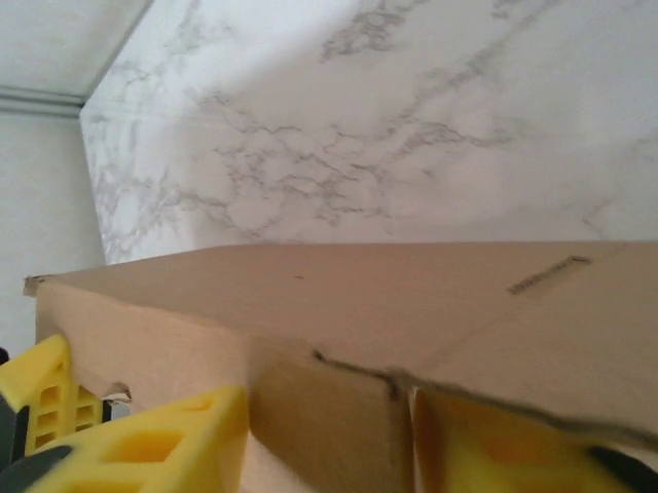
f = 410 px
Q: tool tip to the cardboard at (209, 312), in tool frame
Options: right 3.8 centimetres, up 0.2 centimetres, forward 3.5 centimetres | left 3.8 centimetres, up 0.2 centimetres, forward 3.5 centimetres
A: left 3.8 centimetres, up 0.2 centimetres, forward 3.5 centimetres
